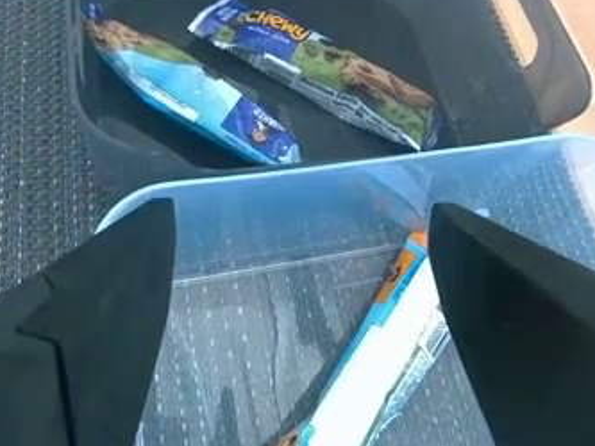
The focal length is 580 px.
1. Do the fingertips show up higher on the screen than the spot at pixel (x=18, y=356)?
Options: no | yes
yes
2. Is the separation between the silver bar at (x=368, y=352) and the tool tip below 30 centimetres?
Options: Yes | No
Yes
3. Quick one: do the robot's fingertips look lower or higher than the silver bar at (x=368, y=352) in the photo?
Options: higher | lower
higher
